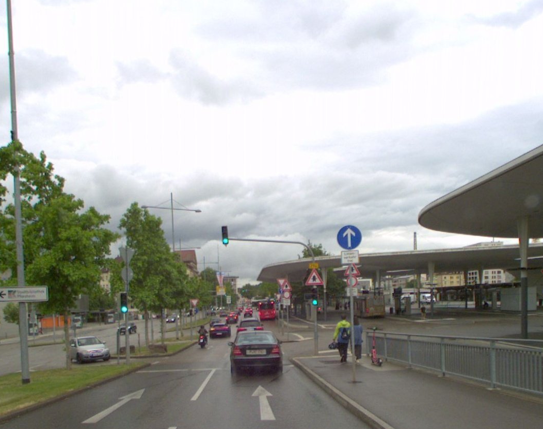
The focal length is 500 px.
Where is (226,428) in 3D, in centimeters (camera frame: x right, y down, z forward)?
(-69, 317, 708)

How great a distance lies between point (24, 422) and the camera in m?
7.81

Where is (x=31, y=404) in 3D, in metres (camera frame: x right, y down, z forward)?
(-4.80, 3.67, 9.13)

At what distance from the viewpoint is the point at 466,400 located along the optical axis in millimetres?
8202

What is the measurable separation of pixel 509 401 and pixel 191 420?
17.1 feet

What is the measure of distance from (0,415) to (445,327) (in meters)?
40.6

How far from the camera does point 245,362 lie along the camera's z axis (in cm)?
1455

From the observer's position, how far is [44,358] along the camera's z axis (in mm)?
32198

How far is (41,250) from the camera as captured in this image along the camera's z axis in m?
17.1

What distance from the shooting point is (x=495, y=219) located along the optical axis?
2891cm

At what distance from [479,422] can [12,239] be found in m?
17.2

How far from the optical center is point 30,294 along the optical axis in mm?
14613

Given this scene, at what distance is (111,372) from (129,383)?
2.82 meters

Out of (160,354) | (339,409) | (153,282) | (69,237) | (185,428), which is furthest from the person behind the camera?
(153,282)

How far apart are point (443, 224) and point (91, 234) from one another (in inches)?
904

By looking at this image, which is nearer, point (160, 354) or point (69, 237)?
point (69, 237)

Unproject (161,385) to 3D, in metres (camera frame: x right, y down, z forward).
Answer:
(-2.97, 4.49, 12.72)

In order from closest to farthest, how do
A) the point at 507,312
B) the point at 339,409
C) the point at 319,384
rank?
the point at 339,409 < the point at 319,384 < the point at 507,312

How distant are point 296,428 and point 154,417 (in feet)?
8.69

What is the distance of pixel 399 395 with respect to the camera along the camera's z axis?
9.02 metres

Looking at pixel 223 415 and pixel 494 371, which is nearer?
pixel 223 415

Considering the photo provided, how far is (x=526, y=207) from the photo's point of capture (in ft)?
83.7

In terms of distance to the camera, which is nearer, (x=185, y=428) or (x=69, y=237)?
(x=185, y=428)
